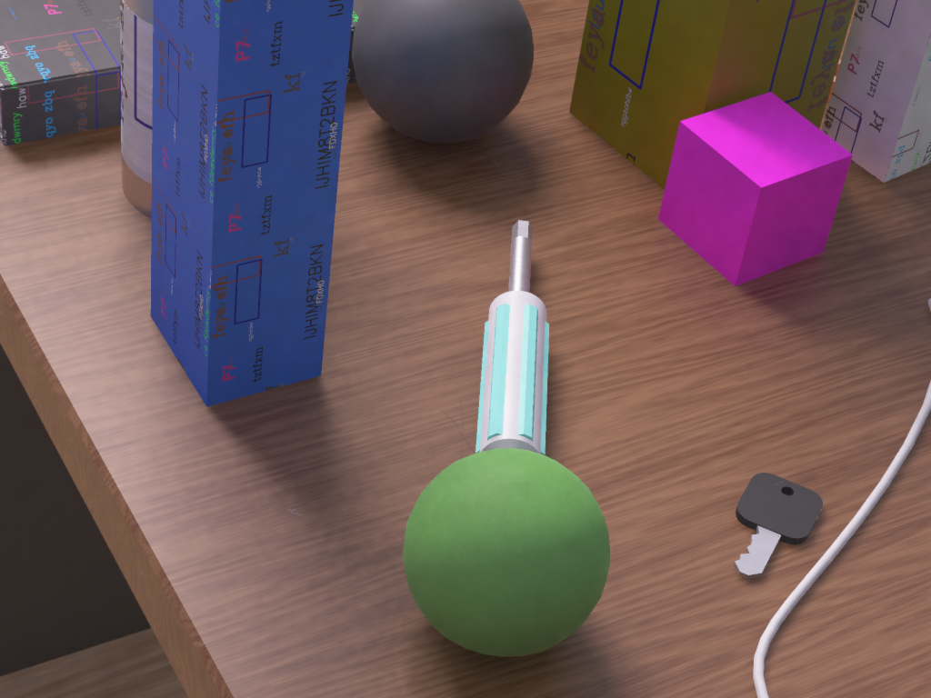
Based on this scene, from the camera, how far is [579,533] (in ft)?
1.656

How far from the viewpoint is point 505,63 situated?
680mm

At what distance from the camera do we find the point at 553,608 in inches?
19.78

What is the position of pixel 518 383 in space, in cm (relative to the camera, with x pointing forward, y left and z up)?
(59.1, -1.6, -1.1)

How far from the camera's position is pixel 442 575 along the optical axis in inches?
19.79

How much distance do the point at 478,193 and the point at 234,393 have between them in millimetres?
144

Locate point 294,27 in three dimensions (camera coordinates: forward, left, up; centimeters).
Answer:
(51.8, 4.6, 8.7)

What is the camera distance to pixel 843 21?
0.698 meters

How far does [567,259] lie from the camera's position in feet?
2.208

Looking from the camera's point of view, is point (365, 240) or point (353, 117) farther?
point (353, 117)

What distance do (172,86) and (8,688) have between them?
3.381ft

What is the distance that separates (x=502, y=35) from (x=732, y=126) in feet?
0.286

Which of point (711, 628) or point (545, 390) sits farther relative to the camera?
point (545, 390)

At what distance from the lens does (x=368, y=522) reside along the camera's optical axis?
56.7 cm

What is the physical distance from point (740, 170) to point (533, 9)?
7.11 inches

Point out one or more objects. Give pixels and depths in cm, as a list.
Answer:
- block [753,187]: 64.8 cm
- ball [506,553]: 49.7 cm

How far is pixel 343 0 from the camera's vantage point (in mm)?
520

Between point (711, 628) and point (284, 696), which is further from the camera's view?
point (711, 628)
